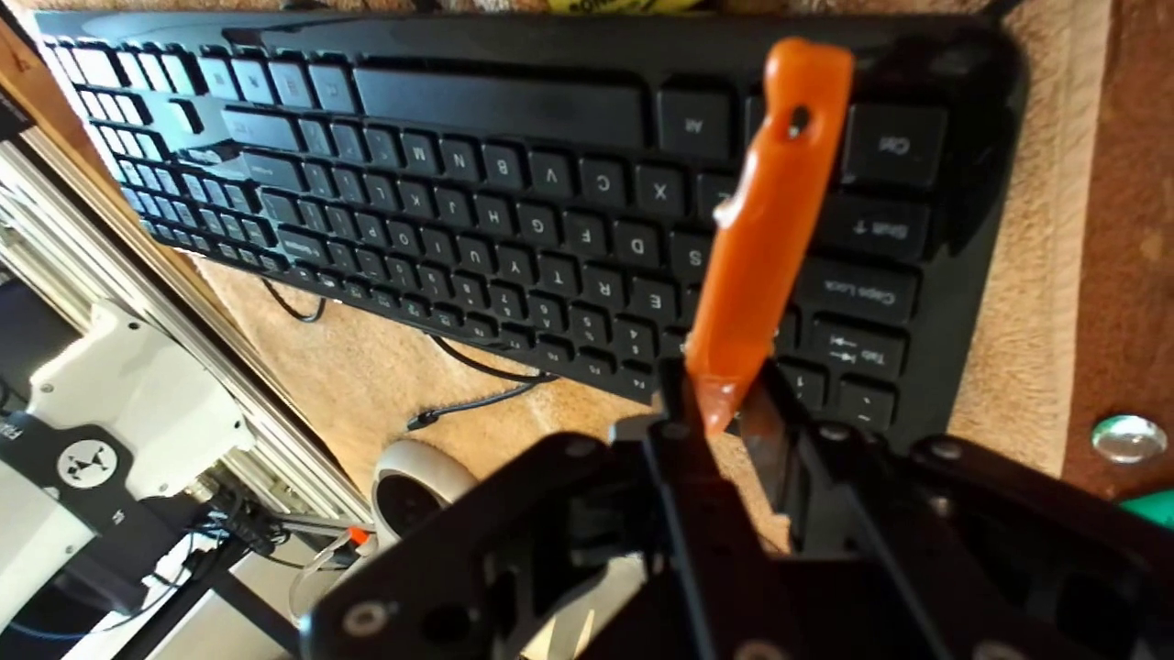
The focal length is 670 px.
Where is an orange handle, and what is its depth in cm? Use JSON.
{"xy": [764, 218], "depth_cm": 12.5}
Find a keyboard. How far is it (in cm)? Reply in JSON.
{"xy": [462, 170], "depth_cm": 22.5}
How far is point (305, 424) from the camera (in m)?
0.64
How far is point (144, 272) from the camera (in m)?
0.56
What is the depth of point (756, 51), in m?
0.15
